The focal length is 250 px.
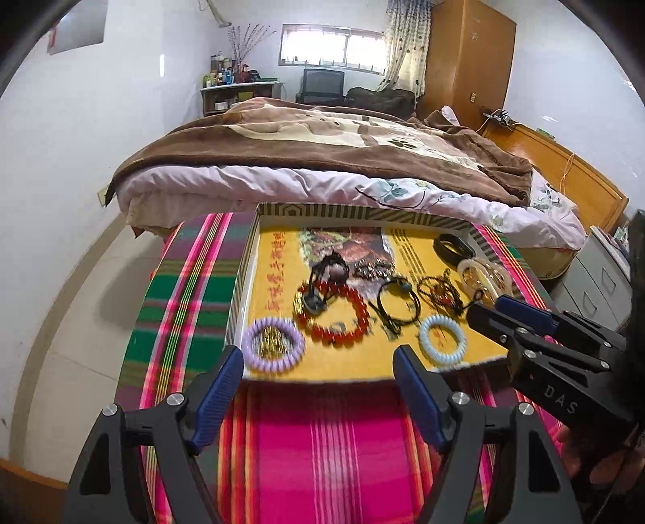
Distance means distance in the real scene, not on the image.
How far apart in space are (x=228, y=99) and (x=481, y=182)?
2373mm

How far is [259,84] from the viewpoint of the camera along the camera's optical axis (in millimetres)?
1749

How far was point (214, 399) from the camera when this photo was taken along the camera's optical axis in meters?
0.080

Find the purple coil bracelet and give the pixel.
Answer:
(273,342)

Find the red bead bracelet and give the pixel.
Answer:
(335, 310)

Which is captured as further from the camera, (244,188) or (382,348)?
(244,188)

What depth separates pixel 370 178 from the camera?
61.2cm

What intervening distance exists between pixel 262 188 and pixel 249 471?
0.572m

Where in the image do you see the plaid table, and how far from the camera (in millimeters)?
(322,443), 155 millimeters

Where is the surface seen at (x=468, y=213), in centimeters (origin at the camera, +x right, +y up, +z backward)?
(41.9, 19.2, -58.9)

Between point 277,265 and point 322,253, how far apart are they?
5.6 centimetres

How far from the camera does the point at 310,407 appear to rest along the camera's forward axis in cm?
17.5

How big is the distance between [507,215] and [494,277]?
0.619 m

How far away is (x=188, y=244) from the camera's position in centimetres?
29.4

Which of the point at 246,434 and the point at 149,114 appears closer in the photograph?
the point at 246,434

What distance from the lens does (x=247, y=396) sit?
0.176m

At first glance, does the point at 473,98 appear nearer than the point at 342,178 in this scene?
No

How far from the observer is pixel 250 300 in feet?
0.786

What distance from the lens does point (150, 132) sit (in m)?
1.182

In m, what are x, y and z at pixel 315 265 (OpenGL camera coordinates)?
(-0.005, 0.018, -0.270)
